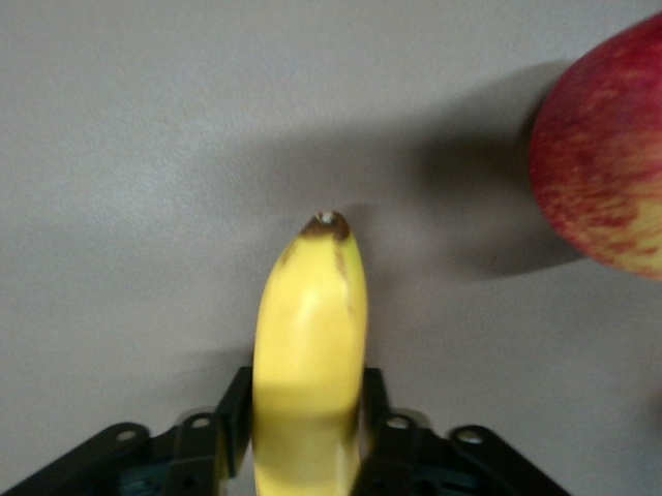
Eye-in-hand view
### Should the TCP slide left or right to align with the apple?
Right

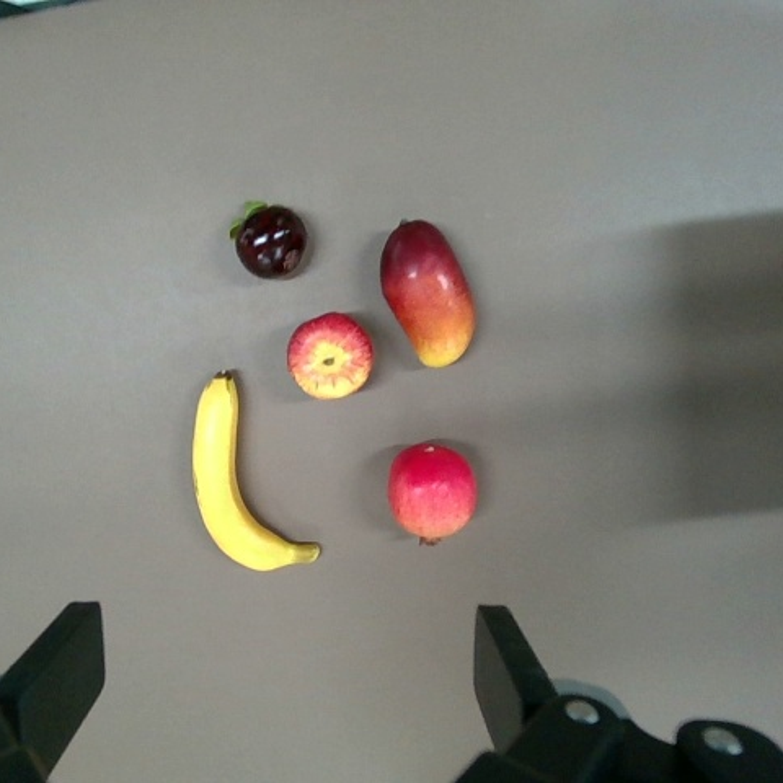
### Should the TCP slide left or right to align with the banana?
Left

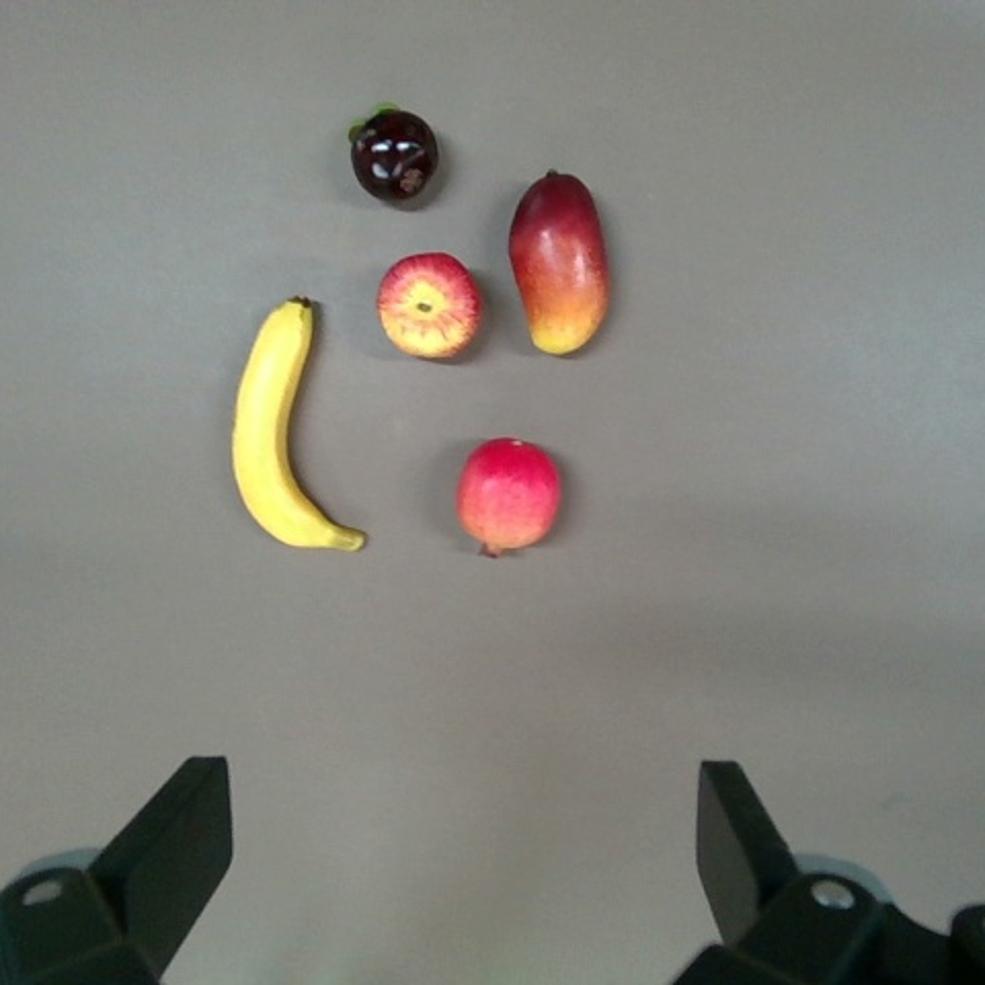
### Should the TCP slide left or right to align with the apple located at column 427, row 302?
Left

